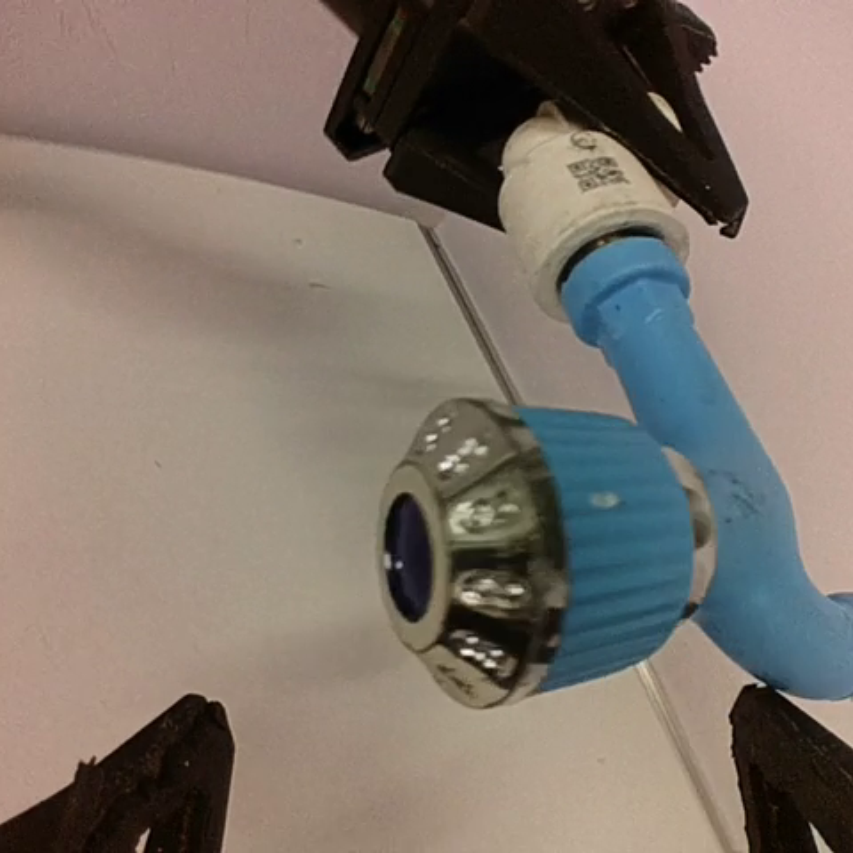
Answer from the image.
Q1. How far left or right of the fingertips is the white fitting (cm)? Reply in plain English.
A1. My estimate is 1.8 centimetres to the right.

Q2. To center the gripper's aim on the white fitting, which vertical direction in the camera picture? Reply in plain English.
A2. Looks like up.

Q3. The white fitting — how far ahead of the fingertips along the approach axis (cm)? Reply in plain English.
A3. Approximately 6.8 centimetres.

